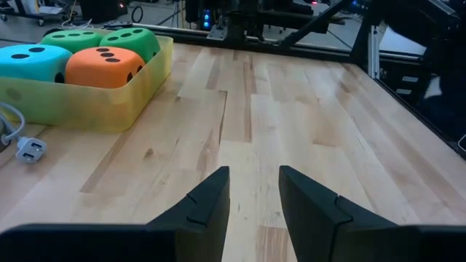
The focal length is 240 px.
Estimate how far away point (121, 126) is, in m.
0.31
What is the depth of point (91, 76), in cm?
29.2
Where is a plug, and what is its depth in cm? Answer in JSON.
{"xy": [31, 146], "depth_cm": 24.8}
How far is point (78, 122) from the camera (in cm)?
30.5
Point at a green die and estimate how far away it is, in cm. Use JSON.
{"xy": [136, 39], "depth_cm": 37.1}
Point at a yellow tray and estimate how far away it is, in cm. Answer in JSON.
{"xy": [86, 108], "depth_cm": 29.2}
